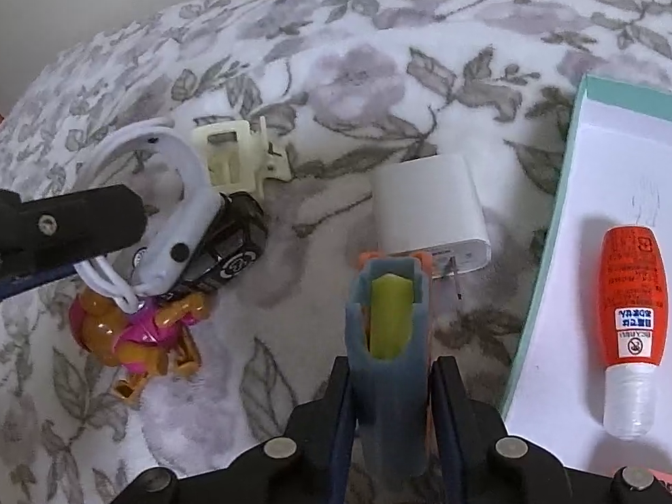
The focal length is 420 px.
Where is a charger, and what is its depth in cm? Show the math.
Location: (425, 198)
Opposite edges: (418, 158), (440, 276)
Apparent size = √((440 - 418)² + (276 - 158)²) = 120 px
True size ≈ 4.8 cm
Depth = focal length × true size / apparent size = 420 × 4.8 / 120 = 16.8 cm
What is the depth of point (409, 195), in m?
0.161
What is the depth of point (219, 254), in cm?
17.3
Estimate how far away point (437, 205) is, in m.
0.157
